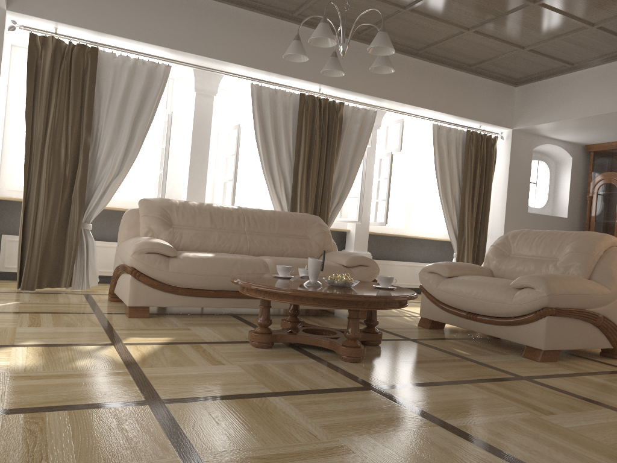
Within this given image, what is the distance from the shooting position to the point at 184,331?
11.3 feet

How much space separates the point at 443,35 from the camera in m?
5.63

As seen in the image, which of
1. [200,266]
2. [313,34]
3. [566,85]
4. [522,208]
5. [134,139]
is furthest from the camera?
[522,208]

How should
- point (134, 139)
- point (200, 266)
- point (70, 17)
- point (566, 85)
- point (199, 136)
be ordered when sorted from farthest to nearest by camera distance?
point (566, 85) → point (199, 136) → point (134, 139) → point (70, 17) → point (200, 266)

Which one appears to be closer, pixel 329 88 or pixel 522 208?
pixel 329 88

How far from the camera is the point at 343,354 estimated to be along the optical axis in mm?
2953

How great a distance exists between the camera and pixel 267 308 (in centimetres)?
317

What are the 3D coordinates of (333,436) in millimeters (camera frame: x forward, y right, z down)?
(1838, 86, 706)

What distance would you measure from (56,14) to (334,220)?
3.34 meters

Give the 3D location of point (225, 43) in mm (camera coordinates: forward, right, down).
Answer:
(5199, -812, -1826)

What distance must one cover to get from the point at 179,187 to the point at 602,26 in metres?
4.56

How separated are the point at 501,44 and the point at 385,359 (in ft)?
13.3

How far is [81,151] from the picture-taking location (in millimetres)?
4814

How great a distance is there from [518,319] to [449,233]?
3.34 meters

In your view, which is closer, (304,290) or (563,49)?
(304,290)

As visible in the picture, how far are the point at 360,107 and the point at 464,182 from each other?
1.65 metres

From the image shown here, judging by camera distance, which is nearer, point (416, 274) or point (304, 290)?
point (304, 290)

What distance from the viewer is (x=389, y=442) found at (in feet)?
5.99

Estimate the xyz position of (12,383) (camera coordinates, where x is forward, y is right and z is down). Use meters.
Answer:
(2.11, -1.17, 0.60)

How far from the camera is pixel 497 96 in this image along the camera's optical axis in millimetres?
6868

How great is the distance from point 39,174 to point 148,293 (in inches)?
67.4

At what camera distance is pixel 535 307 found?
346cm

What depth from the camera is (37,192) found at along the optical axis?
458 cm
